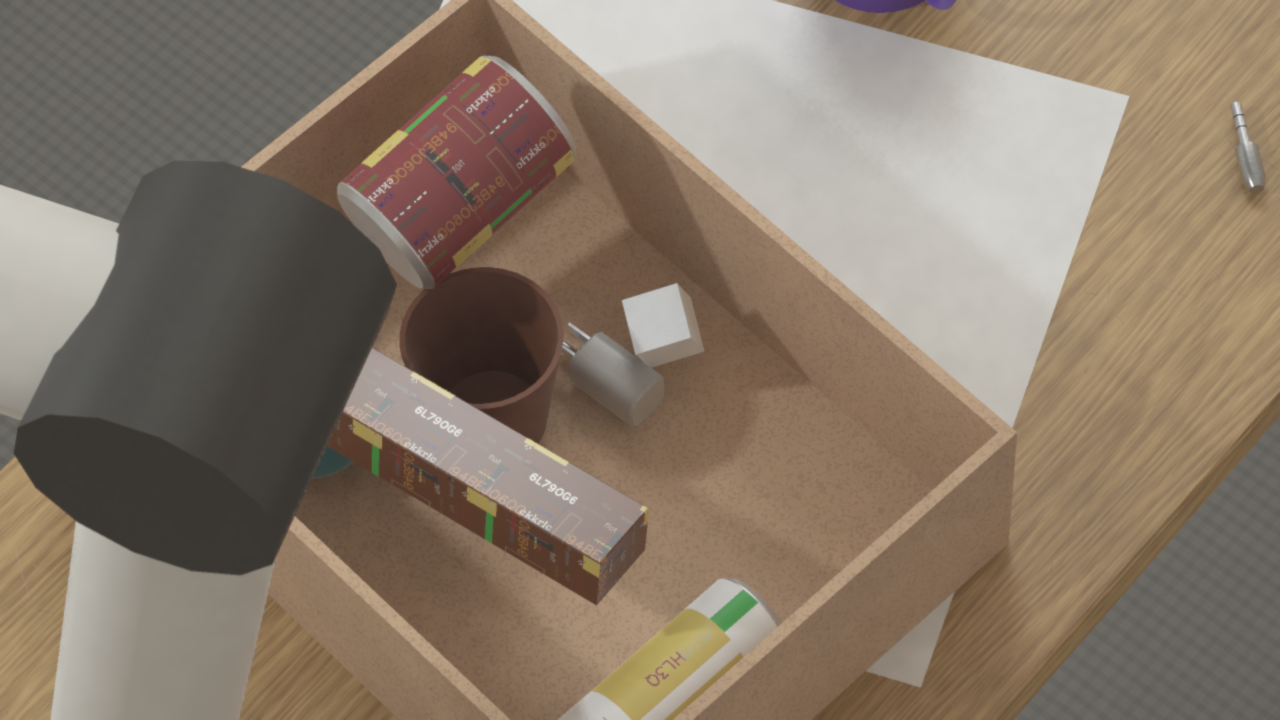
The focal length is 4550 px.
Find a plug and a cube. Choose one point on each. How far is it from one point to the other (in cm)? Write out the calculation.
Plug: pixel (614, 377), depth ≈ 243.8 cm
Cube: pixel (663, 325), depth ≈ 242.0 cm
Gap in the image plane ≈ 3.8 cm
Depth gap = 243.8 − 242.0 = 1.8 cm
Total distance = √(gap in the image plane² + depth gap²) = √(3.8² + 1.8²) = 4.2 cm
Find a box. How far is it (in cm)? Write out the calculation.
Pixel: (490, 479)
Edge pixels: (463, 526), (517, 433)
Size in pixels = √((517 − 463)² + (526 − 433)²) = 108 px
Actual size ≈ 5.5 cm
Depth = focal length × actual size ÷ size in pixels = 4550 × 5.5 ÷ 108 = 231.7 cm
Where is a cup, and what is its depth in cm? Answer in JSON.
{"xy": [488, 344], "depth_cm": 245.3}
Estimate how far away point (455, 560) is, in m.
2.42
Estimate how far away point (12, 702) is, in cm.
238.7
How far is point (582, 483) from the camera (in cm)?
231.6
